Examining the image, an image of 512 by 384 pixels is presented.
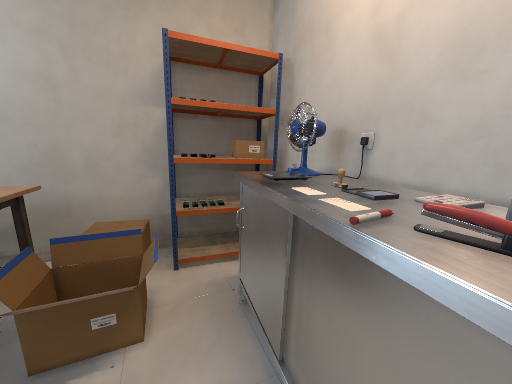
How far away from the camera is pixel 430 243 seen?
351 mm

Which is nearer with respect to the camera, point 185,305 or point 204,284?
point 185,305

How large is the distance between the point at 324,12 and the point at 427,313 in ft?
5.615

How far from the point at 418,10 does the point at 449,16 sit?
14.4cm

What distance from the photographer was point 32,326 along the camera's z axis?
2.961 ft

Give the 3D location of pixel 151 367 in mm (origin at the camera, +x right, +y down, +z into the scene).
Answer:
(-499, 839, 995)

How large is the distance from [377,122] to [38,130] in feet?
7.792

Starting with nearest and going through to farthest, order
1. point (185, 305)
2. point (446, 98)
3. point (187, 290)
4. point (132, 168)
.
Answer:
point (446, 98)
point (185, 305)
point (187, 290)
point (132, 168)

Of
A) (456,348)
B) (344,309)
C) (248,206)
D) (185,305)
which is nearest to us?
(456,348)

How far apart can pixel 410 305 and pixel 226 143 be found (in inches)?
78.40

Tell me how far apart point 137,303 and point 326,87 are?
1.676 metres

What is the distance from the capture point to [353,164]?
117.7 cm

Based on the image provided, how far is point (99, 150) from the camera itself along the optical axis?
178.4 centimetres

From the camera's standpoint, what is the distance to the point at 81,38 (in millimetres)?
1596

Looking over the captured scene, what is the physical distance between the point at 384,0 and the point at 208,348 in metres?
1.921

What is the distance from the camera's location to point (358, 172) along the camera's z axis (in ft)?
3.762

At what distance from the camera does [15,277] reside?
3.112 feet

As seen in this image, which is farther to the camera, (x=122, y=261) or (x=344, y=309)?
(x=122, y=261)

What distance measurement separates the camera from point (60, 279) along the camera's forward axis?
1192 millimetres

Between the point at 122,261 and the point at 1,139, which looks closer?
the point at 122,261

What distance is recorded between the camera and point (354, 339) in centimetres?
49.1

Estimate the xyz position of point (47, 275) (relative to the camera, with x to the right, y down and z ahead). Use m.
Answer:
(-1.123, 0.450, 1.121)

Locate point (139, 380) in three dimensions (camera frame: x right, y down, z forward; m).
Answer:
(-0.525, 0.850, 0.938)
